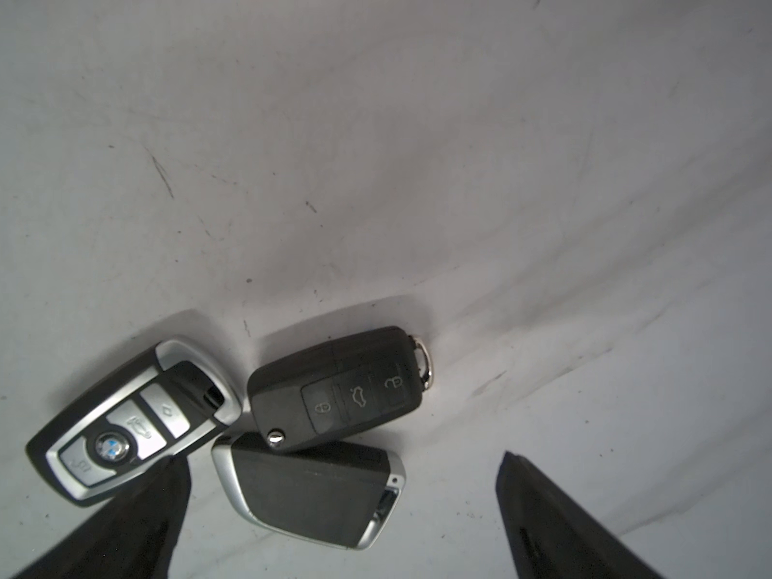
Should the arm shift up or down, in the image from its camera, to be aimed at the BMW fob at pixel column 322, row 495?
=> Down
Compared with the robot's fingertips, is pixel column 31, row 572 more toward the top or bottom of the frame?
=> Bottom
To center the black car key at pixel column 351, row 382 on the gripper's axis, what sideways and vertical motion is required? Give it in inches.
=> 0.1 inches to the right, then 0.3 inches up
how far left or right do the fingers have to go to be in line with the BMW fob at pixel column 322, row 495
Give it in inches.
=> 0.4 inches to the left
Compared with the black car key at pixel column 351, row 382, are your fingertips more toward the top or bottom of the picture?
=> Bottom
